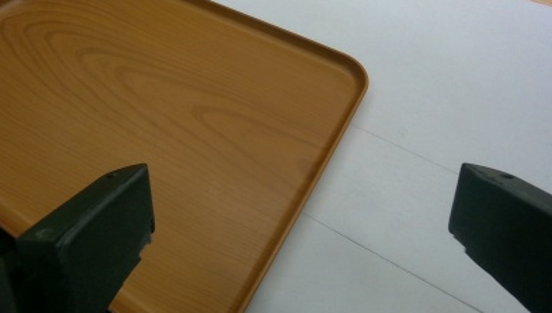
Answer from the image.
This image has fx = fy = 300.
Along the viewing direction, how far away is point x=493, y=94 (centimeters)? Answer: 29 centimeters
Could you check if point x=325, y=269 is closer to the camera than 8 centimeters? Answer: no
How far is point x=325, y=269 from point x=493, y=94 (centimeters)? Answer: 24 centimeters
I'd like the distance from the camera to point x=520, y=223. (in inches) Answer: 3 inches
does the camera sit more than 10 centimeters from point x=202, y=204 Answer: yes
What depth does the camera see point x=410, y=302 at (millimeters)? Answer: 189 millimeters
